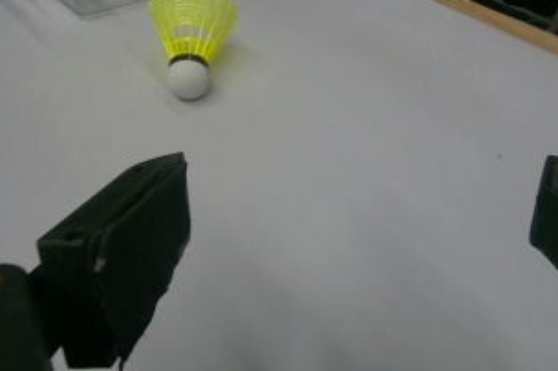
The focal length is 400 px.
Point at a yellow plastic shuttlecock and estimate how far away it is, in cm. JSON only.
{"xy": [193, 6], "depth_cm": 27.6}
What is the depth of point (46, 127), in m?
0.240
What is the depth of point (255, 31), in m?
0.353
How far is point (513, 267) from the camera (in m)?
0.209
